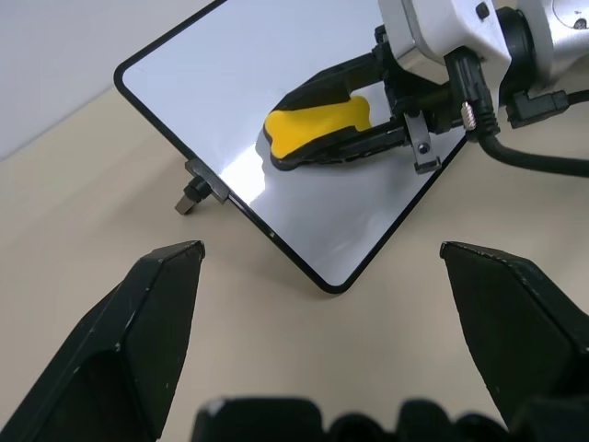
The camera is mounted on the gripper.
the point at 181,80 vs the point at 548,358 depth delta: 16.4 cm.
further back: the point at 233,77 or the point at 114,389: The point at 233,77.
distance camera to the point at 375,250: 24.2 cm.
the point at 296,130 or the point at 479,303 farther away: The point at 296,130.
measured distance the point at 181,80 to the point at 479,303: 21.3 cm.
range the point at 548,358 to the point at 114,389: 7.5 cm.
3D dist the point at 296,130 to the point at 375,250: 9.3 cm.
